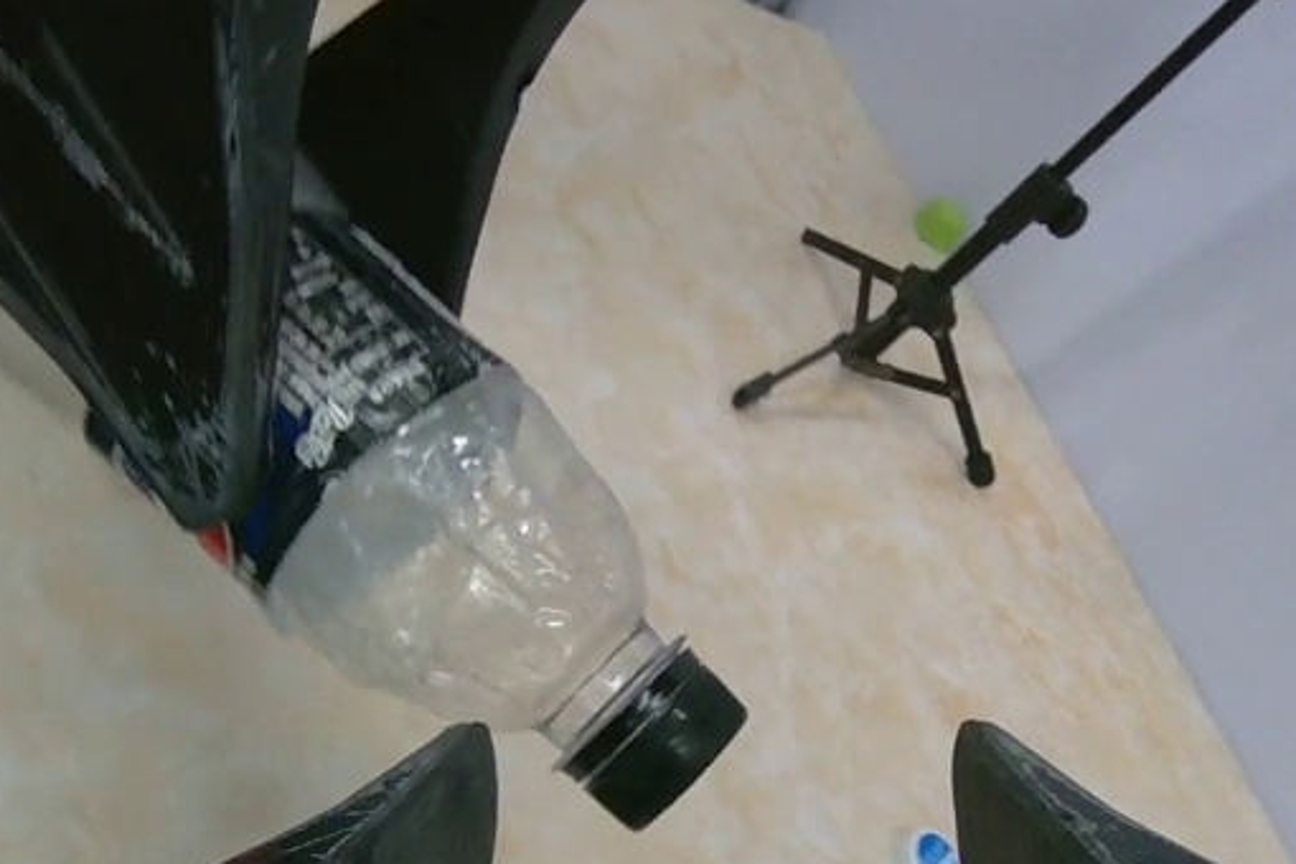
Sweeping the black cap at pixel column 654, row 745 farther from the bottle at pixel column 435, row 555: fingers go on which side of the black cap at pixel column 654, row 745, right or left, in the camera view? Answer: left
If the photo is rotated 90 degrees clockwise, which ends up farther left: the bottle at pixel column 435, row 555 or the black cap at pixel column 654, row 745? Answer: the black cap
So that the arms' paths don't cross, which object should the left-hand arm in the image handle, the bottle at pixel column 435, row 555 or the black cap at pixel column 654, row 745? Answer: the bottle
